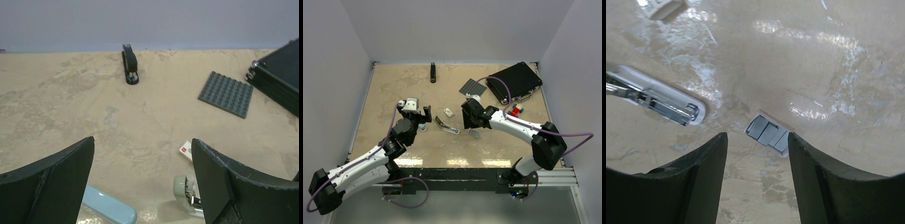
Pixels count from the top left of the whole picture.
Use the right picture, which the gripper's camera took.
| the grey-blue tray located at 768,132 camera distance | 0.21 meters |
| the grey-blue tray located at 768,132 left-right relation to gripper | right |
